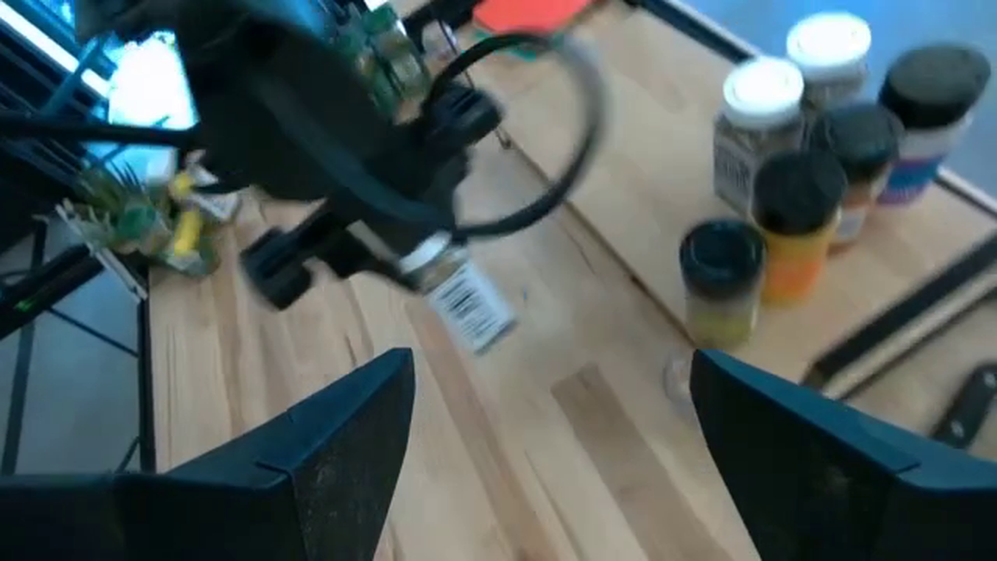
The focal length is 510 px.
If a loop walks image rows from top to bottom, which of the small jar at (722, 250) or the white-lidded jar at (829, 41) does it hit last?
The small jar.

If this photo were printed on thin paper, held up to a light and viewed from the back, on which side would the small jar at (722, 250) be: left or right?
Left.

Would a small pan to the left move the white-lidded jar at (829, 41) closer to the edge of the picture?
Yes.

